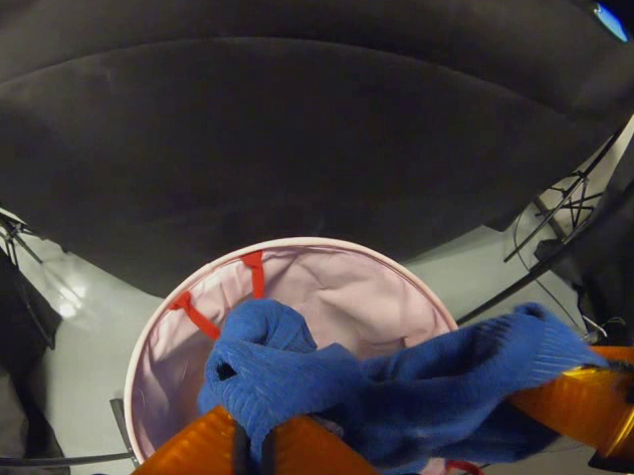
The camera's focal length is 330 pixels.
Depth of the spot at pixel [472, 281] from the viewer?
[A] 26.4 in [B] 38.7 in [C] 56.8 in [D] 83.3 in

B

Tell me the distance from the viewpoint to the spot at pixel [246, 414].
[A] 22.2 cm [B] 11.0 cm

B

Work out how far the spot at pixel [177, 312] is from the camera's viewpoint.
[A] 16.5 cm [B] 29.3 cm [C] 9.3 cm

B

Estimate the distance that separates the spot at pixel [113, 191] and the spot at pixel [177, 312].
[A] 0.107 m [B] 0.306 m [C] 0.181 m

B

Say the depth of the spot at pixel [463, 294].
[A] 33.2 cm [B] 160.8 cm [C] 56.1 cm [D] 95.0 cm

D

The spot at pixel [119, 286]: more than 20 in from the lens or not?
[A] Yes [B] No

A

